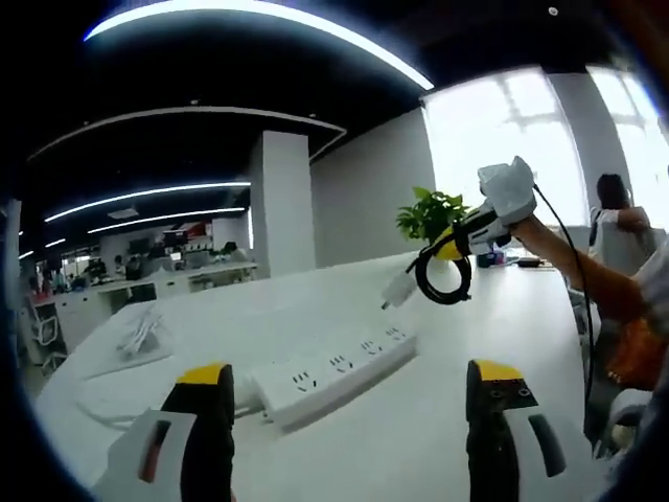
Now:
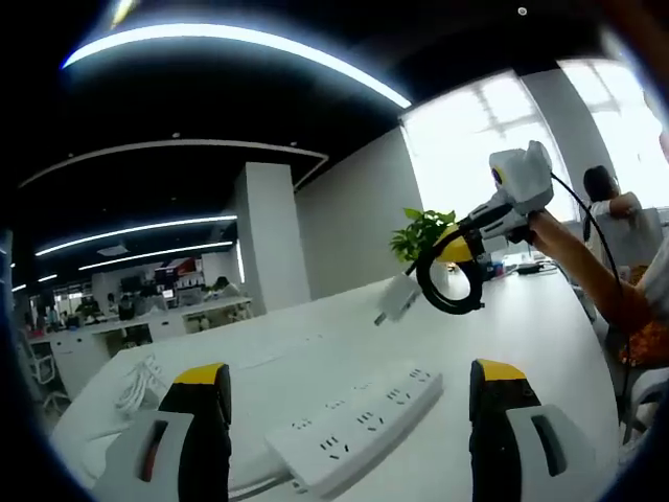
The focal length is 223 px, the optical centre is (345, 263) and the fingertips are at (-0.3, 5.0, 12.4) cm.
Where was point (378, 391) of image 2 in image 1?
[354, 341]
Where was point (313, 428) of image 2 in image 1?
[289, 364]
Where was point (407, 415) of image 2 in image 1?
[376, 364]
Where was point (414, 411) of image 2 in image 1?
[384, 363]
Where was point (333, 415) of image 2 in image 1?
[309, 355]
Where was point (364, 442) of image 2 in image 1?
[330, 381]
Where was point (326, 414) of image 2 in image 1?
[303, 354]
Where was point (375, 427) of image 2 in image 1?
[344, 369]
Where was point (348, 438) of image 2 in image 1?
[318, 375]
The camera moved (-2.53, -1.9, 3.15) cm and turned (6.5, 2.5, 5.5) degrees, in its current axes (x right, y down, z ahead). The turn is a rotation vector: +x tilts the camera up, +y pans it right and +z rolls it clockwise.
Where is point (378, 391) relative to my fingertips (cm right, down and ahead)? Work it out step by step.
Same point in image 1: (354, 341)
Lens distortion: too large to triangulate
Depth by eye: about 20.7 cm
Right of the camera: about 3.6 cm
Down from the camera: about 13.6 cm
From the fingertips = (right, down, depth) - fingertips = (3.6, 13.6, 20.7) - (-0.3, 5.0, 12.4) = (3.9, 8.6, 8.3) cm
Between the fingers? no
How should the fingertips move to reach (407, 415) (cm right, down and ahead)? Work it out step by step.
Same point in image 1: (376, 364)
Lens distortion: too large to triangulate
Depth by eye: about 17.3 cm
Right of the camera: about 6.0 cm
Down from the camera: about 14.8 cm
From the fingertips = (right, down, depth) - fingertips = (6.0, 14.8, 17.3) - (-0.3, 5.0, 12.4) = (6.3, 9.8, 4.9) cm
Between the fingers? no
